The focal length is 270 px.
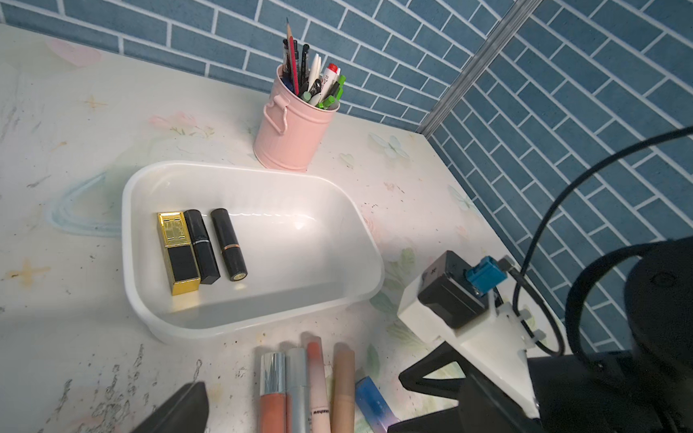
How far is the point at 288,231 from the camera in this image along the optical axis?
0.357 meters

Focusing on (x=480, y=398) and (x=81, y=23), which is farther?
(x=81, y=23)

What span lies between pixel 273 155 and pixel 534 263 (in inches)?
26.00

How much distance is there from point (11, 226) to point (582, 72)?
2.995ft

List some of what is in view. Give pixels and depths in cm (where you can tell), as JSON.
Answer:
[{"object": "white storage box", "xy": [247, 174]}, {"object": "gold-and-black lipstick", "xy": [178, 252], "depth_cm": 24.4}, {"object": "pink pen cup", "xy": [293, 135], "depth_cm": 37.6}]

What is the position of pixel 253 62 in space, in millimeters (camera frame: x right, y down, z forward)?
(-177, -271, 517)

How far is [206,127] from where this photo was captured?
39.3cm

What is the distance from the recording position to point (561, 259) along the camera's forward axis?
642 millimetres

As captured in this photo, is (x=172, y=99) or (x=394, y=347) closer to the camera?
(x=394, y=347)

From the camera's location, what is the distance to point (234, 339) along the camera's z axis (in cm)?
24.8

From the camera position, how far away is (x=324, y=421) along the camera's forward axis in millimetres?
231

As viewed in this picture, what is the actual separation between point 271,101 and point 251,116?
118mm

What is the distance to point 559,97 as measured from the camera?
0.642 metres

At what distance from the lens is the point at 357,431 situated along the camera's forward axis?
25.7 centimetres

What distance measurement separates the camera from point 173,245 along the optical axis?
0.806ft

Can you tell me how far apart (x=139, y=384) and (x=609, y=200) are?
0.805m

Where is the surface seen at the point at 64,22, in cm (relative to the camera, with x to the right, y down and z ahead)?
(-38.8, -25.1, 36.7)

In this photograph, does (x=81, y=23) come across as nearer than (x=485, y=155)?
Yes
